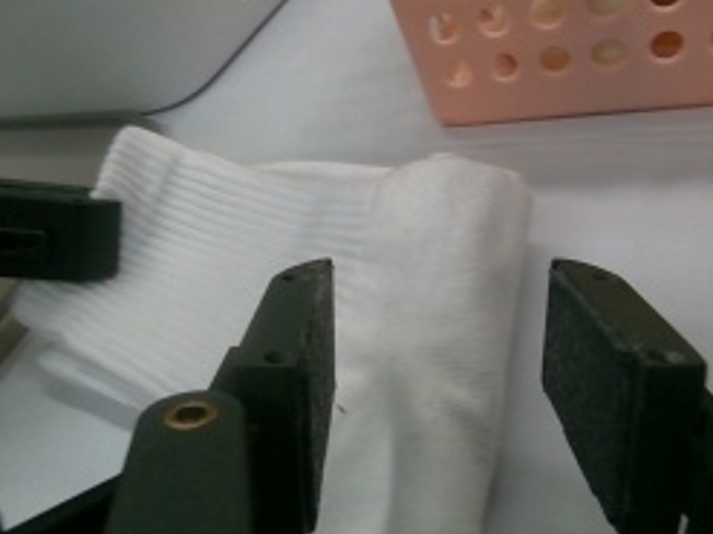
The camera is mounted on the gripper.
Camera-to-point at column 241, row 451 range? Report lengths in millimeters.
62 millimeters
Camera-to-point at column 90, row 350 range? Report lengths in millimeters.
180 millimeters
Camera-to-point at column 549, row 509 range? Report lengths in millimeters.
118 millimeters
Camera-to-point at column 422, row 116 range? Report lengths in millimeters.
223 millimeters
